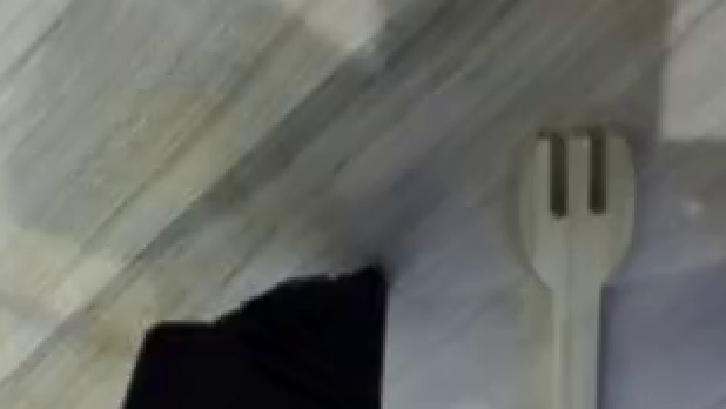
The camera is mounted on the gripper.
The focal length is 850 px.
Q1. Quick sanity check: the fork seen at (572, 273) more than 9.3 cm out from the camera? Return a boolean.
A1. True

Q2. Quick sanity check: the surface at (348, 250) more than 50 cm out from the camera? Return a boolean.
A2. False

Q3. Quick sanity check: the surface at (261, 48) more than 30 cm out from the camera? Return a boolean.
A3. False

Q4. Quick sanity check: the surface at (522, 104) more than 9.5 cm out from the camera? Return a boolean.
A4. True

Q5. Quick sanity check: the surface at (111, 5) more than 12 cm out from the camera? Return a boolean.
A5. True

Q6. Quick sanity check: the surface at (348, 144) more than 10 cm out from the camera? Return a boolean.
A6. True

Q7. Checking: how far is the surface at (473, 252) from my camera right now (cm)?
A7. Maybe 20.2 cm.

